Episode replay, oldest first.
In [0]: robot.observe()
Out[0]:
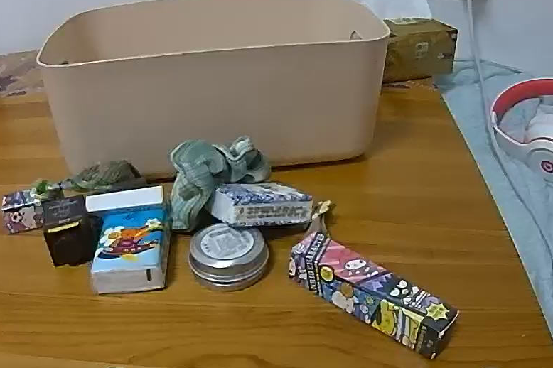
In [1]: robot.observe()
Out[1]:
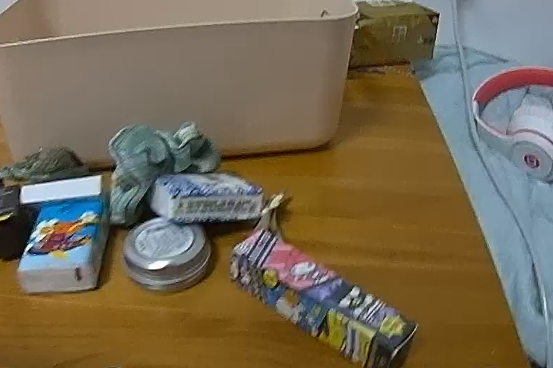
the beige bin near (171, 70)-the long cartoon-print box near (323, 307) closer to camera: the long cartoon-print box
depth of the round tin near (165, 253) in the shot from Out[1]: 29.6 cm
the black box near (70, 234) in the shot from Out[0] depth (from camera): 33.8 cm
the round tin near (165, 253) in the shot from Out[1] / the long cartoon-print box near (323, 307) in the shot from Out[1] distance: 9.6 cm
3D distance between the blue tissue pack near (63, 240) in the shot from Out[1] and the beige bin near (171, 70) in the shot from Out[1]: 13.5 cm
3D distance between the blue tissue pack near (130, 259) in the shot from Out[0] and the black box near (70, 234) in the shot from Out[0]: 5.4 cm
